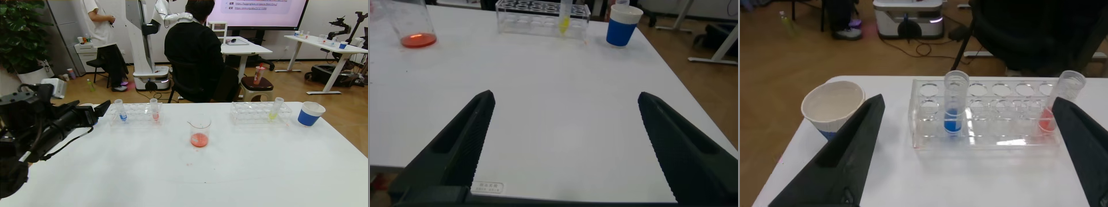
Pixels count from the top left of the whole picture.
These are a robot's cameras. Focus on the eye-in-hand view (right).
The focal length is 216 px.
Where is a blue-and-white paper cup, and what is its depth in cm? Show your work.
Location: (832, 109)
Edges: (812, 124), (850, 81)
Size in pixels = √((850 − 812)² + (124 − 81)²) = 57 px
Physical size ≈ 7.8 cm
Distance from the camera = focal length × physical size / size in pixels = 216 × 7.8 / 57 = 29.6 cm
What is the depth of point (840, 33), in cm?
184.6
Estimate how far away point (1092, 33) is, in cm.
81.9
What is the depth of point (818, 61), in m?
1.67
